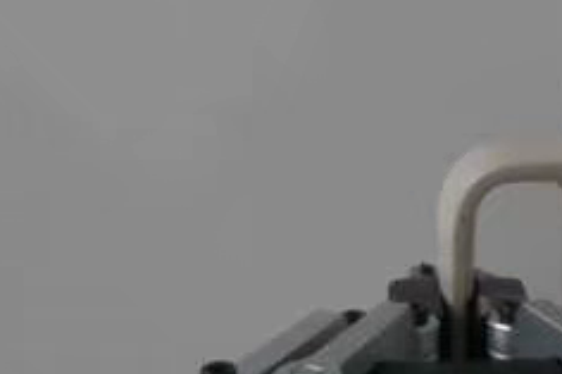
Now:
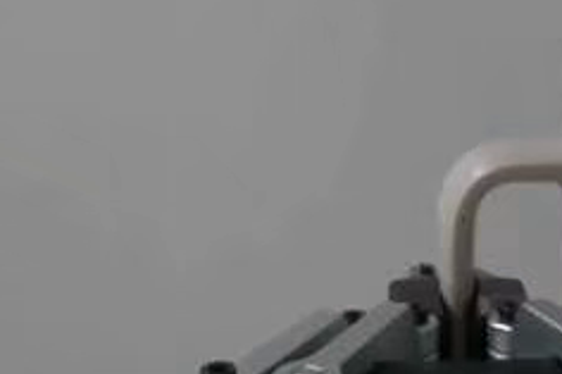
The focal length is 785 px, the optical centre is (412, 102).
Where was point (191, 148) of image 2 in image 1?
out of view
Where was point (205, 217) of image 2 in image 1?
out of view
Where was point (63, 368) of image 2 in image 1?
out of view
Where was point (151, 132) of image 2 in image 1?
out of view
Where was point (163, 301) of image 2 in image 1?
out of view
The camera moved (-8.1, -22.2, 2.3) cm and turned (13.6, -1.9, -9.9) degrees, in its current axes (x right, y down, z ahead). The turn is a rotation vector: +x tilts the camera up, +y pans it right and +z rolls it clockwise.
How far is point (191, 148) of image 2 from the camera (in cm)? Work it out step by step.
Same point in image 1: out of view, so can't triangulate
Estimated depth ≈ 59.8 cm
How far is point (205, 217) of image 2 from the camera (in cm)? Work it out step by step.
Same point in image 1: out of view, so can't triangulate
Estimated depth ≈ 60.1 cm
